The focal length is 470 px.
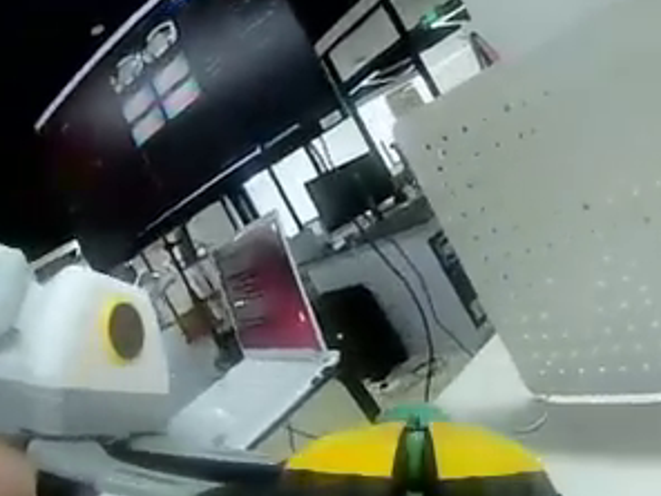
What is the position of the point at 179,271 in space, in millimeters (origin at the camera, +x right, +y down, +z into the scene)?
(-1486, 248, 4483)

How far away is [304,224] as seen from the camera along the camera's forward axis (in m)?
5.628

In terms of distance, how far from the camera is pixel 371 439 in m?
0.097

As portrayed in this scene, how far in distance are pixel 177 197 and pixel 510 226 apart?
0.532m

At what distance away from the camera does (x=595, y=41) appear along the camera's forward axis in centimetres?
27.9

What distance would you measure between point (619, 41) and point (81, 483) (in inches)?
15.03

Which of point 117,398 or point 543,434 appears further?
point 543,434

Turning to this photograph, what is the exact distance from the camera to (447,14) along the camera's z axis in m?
3.566

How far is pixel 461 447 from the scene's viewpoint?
91 millimetres

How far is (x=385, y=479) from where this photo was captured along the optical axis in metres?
0.080

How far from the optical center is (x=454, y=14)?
351.6 cm

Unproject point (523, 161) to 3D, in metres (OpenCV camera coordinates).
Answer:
(0.166, -0.073, 0.379)

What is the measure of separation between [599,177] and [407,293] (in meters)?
2.290

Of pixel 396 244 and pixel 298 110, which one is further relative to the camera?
pixel 396 244

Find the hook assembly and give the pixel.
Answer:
[416, 441]

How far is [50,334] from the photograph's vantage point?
14.6 centimetres

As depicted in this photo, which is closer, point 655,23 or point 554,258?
point 655,23

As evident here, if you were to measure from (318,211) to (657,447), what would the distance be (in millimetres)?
2769
